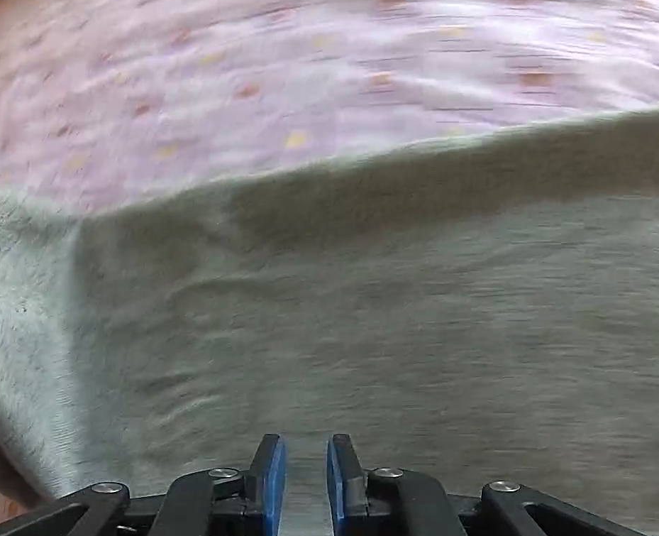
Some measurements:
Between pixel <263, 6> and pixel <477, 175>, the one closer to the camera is pixel <477, 175>.
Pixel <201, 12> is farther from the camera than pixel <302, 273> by 17 centimetres.
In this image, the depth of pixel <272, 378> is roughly 20 centimetres.
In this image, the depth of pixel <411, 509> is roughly 8 centimetres.
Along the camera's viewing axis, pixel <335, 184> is 22 centimetres out.
